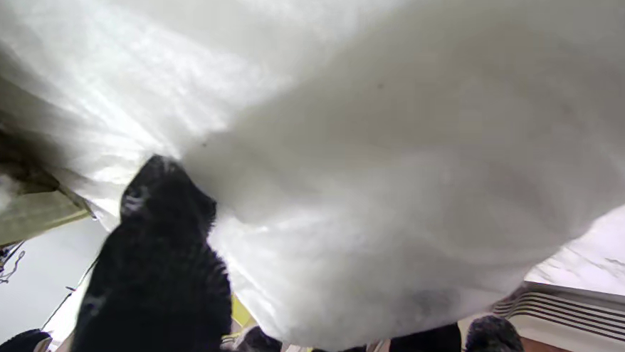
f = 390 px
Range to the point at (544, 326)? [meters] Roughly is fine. 0.41 meters
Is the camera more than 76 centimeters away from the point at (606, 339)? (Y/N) N
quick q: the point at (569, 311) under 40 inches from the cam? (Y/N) Y
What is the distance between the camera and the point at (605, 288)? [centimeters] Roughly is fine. 36 centimeters
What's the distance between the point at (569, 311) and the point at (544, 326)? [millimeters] 30 millimeters
